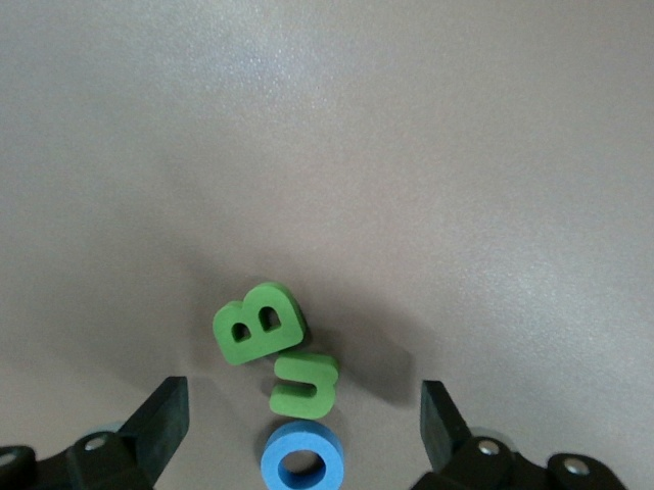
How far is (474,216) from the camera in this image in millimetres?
144

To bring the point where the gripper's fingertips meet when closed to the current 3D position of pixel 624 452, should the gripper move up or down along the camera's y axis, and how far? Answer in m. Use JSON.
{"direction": "down", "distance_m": 0.019}

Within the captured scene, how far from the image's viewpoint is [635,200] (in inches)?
5.58

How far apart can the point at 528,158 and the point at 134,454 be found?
159 mm

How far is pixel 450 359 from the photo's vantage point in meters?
0.152

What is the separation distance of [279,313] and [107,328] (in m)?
0.069

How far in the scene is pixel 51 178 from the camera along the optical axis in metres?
0.144

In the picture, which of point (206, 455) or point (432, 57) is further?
point (206, 455)

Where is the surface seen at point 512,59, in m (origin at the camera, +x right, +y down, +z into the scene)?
(0.063, -0.065, 0.135)

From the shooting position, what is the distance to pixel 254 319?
0.143 meters

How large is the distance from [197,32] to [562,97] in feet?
0.422

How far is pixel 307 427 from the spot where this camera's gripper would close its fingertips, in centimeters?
1.3

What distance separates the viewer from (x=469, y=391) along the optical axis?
0.506 feet

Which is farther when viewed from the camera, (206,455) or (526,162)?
(206,455)

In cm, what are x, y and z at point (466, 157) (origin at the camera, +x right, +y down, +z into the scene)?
(4.8, -3.3, 14.0)

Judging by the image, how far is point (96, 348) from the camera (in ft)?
0.506

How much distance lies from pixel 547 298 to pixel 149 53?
0.169 m

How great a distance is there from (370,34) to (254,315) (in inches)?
4.18

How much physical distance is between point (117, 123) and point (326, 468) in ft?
0.493

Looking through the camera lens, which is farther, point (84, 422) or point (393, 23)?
point (84, 422)

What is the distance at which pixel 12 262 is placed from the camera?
14.9cm

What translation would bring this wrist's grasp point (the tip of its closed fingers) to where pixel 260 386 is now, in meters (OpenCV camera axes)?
(-0.017, -0.008, -0.009)

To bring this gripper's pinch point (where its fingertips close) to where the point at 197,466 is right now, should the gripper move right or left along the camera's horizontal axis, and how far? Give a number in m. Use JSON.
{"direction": "left", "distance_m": 0.044}

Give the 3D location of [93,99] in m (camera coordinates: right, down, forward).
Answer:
(-0.084, -0.053, 0.139)

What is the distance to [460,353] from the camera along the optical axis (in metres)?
0.152
